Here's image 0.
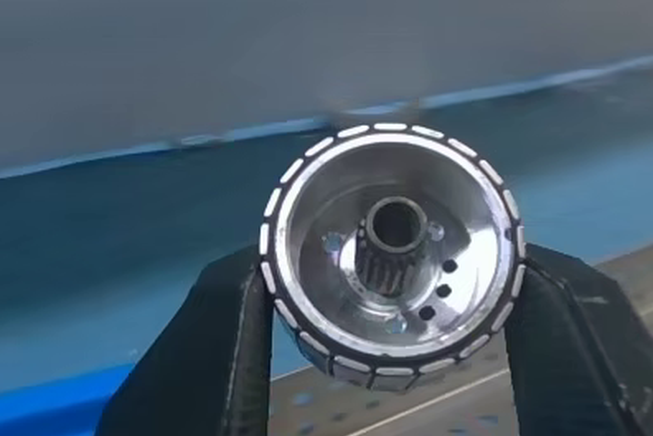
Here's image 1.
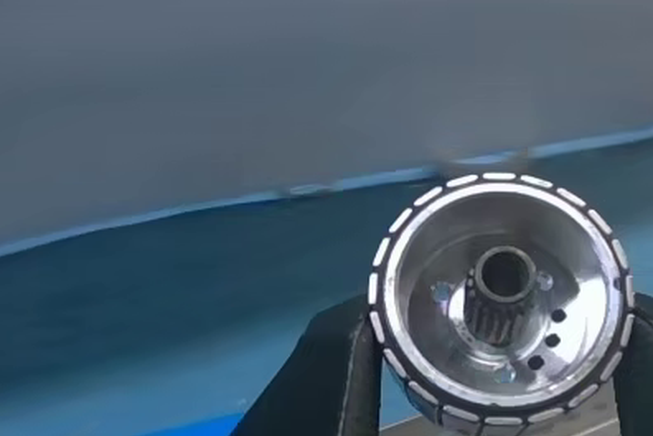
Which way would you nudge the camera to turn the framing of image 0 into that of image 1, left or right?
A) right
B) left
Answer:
B
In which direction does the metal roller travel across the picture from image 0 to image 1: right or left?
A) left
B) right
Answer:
B
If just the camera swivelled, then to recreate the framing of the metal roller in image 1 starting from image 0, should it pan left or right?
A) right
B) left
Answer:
B
